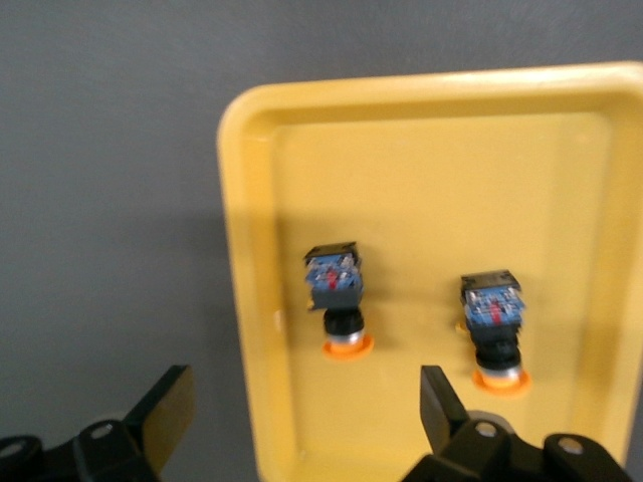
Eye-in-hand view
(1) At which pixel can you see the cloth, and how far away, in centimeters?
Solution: I don't see any cloth in this image.
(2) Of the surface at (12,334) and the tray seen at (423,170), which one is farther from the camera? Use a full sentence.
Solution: Of the tray seen at (423,170) and the surface at (12,334), the one with the larger depth is the surface at (12,334).
